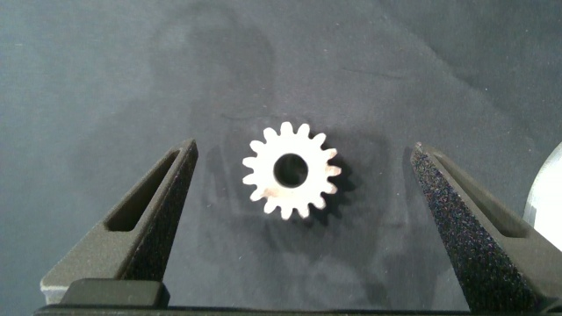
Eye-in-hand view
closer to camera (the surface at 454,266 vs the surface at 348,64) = The surface at 454,266
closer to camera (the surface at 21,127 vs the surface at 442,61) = The surface at 442,61
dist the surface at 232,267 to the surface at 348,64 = 121 mm
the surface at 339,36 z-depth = 144 mm
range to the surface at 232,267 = 150 mm
